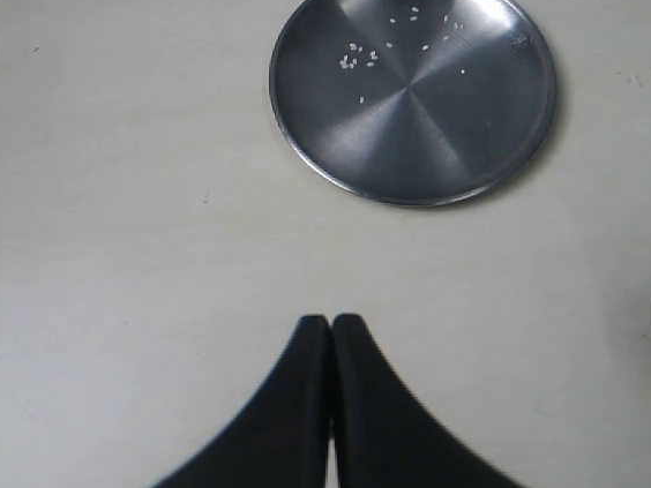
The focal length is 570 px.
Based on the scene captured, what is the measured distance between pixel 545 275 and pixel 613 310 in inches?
1.76

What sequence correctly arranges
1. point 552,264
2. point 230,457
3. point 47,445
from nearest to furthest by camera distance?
point 230,457, point 47,445, point 552,264

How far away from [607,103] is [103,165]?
0.361m

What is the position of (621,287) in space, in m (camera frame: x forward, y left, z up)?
(0.367, -0.188, -0.027)

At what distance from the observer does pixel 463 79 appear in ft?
1.348

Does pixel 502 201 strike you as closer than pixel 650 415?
No

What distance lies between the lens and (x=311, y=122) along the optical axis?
39.6cm

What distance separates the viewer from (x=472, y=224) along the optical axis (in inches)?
14.95

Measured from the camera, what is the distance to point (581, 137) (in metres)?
0.401

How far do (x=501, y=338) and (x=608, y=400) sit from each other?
68mm

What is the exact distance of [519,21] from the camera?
1.356ft

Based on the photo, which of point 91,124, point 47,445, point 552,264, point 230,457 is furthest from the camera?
point 91,124

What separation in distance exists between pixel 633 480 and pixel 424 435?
12.61 inches

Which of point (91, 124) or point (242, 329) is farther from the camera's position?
point (91, 124)

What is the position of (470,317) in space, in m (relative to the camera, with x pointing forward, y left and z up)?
(0.359, -0.090, -0.046)

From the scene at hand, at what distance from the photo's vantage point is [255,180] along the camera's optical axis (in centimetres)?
38.8

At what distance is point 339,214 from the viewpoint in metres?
0.380

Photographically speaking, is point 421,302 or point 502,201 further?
point 502,201

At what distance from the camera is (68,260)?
1.211ft

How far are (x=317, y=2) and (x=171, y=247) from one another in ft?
0.701

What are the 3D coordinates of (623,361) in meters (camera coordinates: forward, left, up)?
(0.352, -0.180, -0.070)

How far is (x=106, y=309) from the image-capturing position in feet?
1.179

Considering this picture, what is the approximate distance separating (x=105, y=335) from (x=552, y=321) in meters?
0.276
